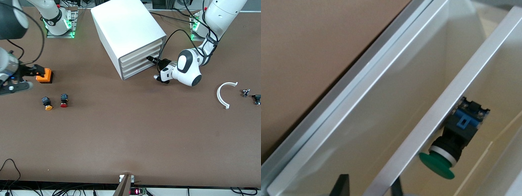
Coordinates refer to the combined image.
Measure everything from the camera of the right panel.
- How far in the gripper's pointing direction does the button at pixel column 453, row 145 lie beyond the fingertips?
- 12 millimeters
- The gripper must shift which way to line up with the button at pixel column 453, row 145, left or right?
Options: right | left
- right
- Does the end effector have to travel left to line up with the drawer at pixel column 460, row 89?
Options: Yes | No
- No
